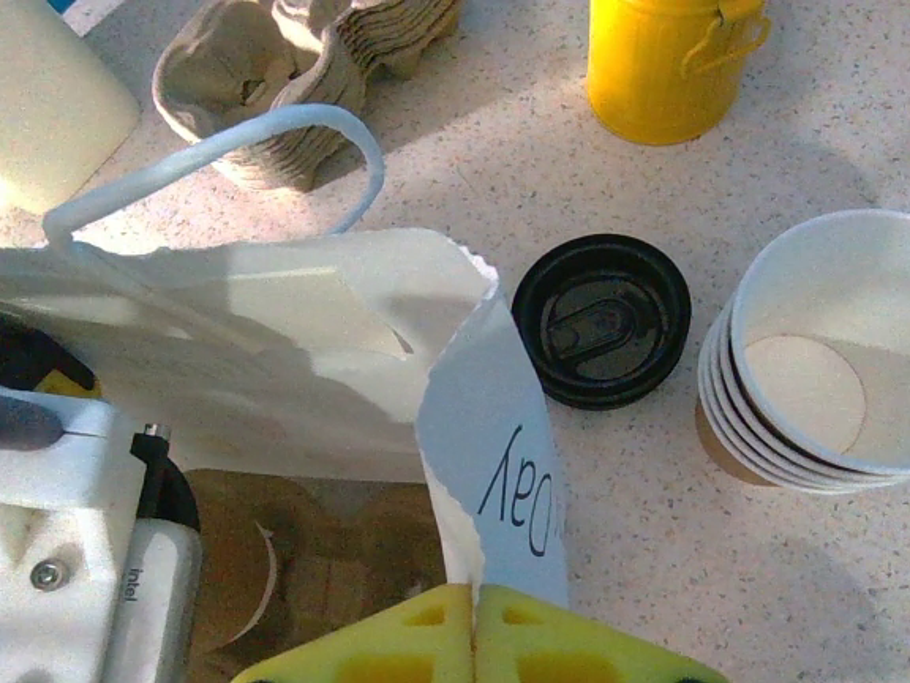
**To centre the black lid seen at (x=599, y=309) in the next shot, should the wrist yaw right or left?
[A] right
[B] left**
[A]

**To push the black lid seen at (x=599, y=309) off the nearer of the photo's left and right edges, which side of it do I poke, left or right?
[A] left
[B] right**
[A]

